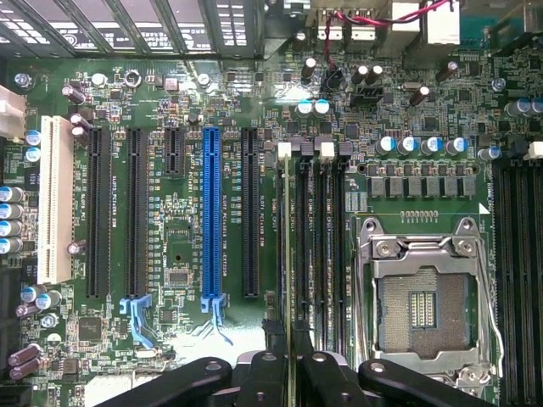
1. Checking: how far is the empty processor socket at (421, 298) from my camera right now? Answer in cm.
18.5 centimeters
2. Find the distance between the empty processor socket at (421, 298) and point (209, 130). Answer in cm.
14.9 centimeters
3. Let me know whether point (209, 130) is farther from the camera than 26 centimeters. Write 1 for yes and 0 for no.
0
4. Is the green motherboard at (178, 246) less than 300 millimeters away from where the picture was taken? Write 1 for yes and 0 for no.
1
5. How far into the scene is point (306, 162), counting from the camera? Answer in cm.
17.3 centimeters
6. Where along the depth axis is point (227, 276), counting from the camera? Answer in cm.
18.4 centimeters
